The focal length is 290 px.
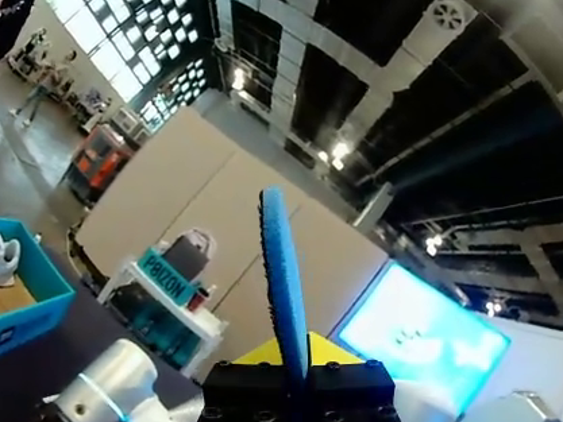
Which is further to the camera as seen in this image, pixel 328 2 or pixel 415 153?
pixel 415 153

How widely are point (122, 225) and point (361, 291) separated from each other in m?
2.104

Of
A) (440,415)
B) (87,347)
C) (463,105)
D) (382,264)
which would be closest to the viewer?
(440,415)

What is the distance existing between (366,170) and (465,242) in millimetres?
3431

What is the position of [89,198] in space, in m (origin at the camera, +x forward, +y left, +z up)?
(3.445, 2.767, 0.209)

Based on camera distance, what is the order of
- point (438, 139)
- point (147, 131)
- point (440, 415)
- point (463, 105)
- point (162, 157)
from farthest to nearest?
point (438, 139), point (463, 105), point (147, 131), point (162, 157), point (440, 415)

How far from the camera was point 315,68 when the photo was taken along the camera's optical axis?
5983 millimetres

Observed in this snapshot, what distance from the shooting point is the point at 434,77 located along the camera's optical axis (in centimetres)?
420.1

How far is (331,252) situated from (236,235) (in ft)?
2.425

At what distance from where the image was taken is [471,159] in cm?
468.4

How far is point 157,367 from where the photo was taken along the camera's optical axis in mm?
820

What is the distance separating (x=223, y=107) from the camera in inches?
343.41

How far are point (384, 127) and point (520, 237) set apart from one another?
13.797 feet

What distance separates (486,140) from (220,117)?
742.4cm

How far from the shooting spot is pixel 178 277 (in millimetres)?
1647

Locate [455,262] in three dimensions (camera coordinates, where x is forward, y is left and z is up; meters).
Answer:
(7.195, -5.112, -1.471)

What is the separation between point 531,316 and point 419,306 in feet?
25.724

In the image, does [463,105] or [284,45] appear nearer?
[463,105]

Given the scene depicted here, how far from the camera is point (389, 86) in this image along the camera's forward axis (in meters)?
4.945

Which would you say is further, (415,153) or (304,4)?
(415,153)

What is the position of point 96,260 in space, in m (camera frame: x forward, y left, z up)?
(2.232, 1.733, -0.437)

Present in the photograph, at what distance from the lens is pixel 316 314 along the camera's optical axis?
1978 mm

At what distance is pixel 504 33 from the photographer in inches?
101.02
